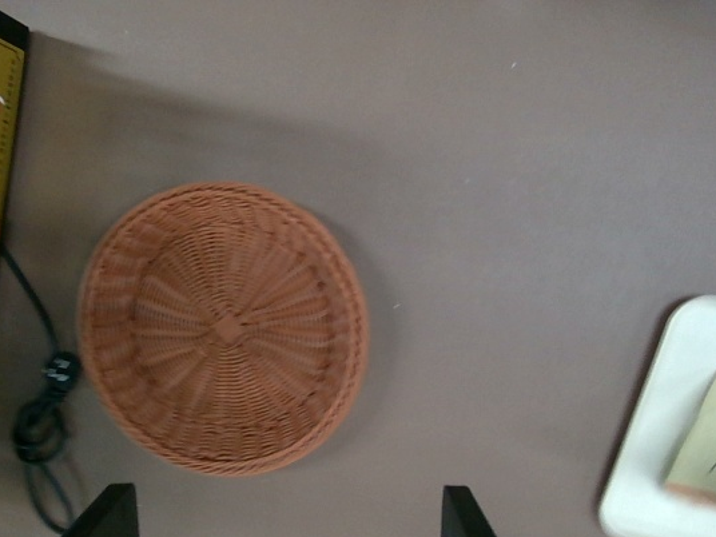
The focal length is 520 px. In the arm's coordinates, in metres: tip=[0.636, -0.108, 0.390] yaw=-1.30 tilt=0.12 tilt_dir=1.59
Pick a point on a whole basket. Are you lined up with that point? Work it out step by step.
Whole basket: pixel (223, 329)
Where the gripper would land: (358, 335)
Gap right in the image ≈ -0.143 m
Gap up in the image ≈ -0.001 m
Image right, in the arm's axes = (cos(yaw), sin(yaw)) = (cos(-1.30), sin(-1.30)) = (0.267, -0.964)
Image up, in the arm's axes = (-sin(yaw), cos(yaw)) = (0.964, 0.267)
Move = gap right × image right + gap up × image up = -0.143 × (0.267, -0.964) + (-0.001) × (0.964, 0.267) = (-0.039, 0.138) m
Target = tip + move = (0.636, -0.108) + (-0.039, 0.138) = (0.597, 0.030) m
Length of the move = √((-0.039)² + 0.138²) = 0.143 m
Lined up (within 0.02 m)? 0.143 ≥ 0.02, so no
